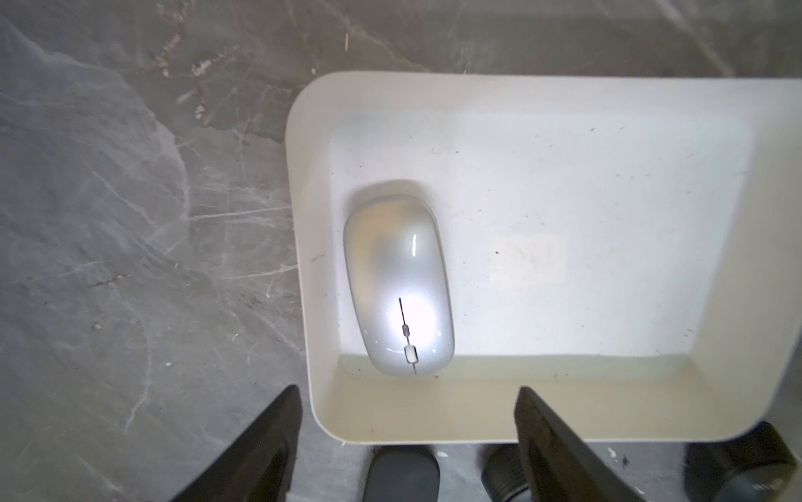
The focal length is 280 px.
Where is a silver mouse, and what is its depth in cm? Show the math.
Position in the image: (394, 253)
Endpoints: (383, 197), (413, 373)
Size in pixels = √((413 - 383)² + (373 - 197)²) = 179 px
Real size ≈ 10.5 cm
Depth = focal length × real size / size in pixels = 280 × 10.5 / 179 = 16.4 cm
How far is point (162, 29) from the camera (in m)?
0.15
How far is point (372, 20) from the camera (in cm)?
14.6
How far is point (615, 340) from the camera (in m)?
0.19
